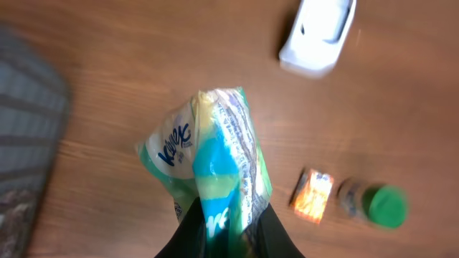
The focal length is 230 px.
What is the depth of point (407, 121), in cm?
47.8
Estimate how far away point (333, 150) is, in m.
0.441
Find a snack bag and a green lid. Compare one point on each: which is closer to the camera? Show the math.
Snack bag: at (199, 153), depth ≈ 8.1 cm
Green lid: at (384, 203), depth ≈ 35.7 cm
Compare the depths: 8.1 < 35.7
Closer to the camera: snack bag
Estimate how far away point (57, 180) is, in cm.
35.2
